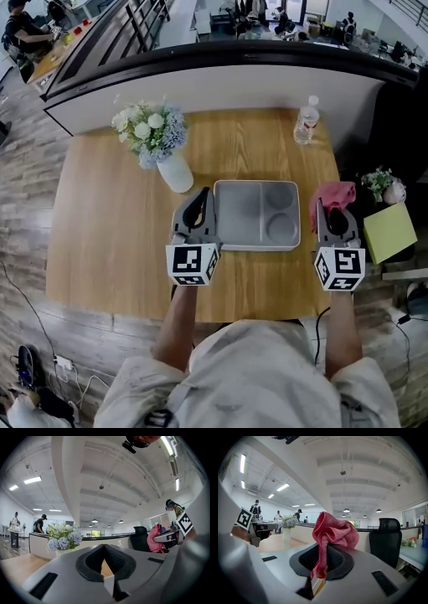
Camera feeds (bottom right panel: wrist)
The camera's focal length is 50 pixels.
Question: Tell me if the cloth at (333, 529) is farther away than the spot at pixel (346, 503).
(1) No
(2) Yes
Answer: (1) No

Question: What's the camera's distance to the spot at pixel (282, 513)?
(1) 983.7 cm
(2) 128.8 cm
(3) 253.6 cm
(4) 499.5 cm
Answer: (4) 499.5 cm

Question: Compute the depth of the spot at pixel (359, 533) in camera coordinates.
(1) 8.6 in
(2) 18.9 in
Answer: (2) 18.9 in

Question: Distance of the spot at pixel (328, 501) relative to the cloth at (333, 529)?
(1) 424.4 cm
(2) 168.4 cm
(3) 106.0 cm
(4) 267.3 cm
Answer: (1) 424.4 cm

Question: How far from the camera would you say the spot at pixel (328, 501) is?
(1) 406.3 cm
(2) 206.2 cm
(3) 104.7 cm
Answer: (1) 406.3 cm

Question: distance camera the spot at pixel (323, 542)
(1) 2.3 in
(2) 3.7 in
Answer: (2) 3.7 in

